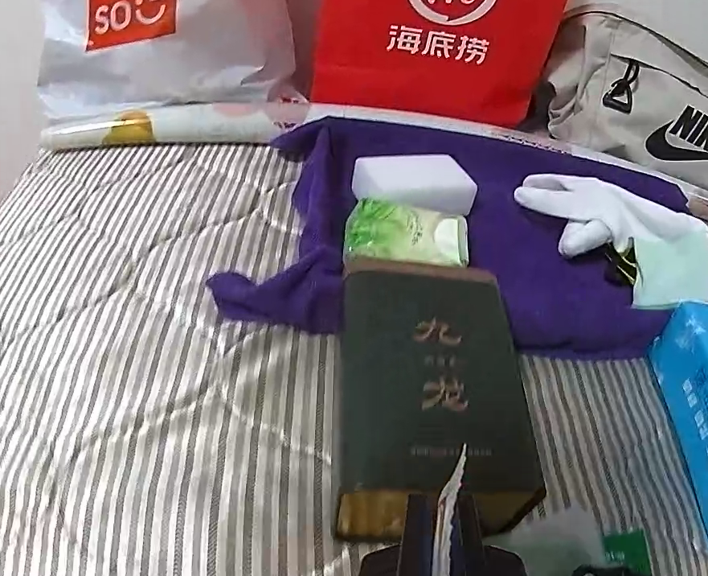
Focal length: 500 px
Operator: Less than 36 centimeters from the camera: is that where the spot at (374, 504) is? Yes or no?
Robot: Yes.
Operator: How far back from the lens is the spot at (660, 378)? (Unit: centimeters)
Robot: Close to 28.4 centimeters.
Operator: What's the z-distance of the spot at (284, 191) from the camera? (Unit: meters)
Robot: About 0.386 meters.
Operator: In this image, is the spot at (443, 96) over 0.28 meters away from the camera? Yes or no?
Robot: Yes.
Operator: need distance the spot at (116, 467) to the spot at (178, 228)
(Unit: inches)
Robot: roughly 7.2 inches
